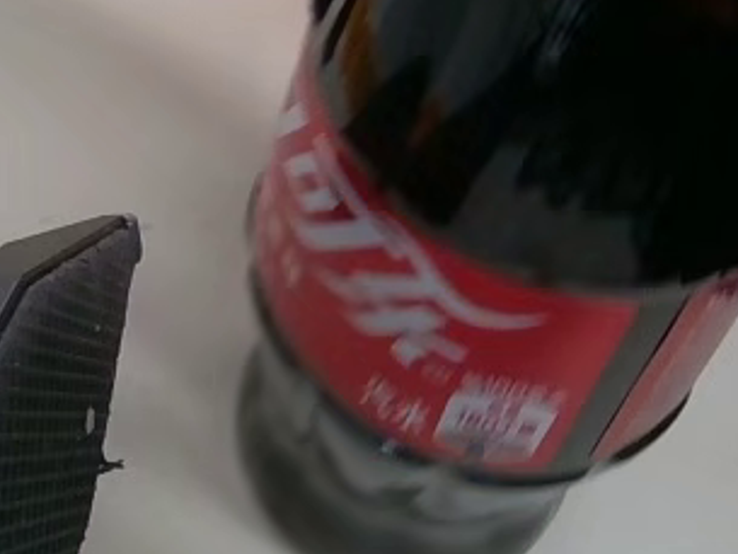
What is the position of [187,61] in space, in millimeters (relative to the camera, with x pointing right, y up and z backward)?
(-40, 47, -206)

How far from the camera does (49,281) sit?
8.0cm

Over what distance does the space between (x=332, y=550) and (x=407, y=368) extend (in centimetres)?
7.9

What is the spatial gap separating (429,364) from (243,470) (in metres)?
0.082

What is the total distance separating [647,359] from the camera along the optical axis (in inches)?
3.65

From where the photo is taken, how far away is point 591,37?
7.0 centimetres

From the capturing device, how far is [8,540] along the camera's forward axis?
71mm

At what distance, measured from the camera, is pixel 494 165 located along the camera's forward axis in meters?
0.080

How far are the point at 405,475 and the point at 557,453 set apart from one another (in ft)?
0.076

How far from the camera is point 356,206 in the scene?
87mm

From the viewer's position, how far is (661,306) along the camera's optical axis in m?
0.087

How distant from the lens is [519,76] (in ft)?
0.251

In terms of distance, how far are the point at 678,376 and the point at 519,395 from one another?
0.020 meters

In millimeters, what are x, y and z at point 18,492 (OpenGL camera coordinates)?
(-26, -16, -72)

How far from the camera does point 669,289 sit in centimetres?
8.5

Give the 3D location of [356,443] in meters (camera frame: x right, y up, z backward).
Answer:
(-0.001, -0.019, -0.112)
